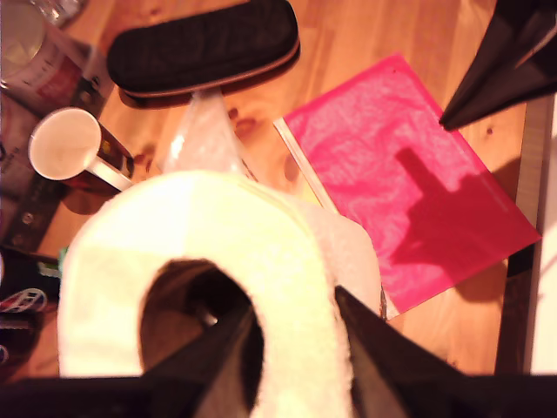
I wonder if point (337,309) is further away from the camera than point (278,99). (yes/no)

No.

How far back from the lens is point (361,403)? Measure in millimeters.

101

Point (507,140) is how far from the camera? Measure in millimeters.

423

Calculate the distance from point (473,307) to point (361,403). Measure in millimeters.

331

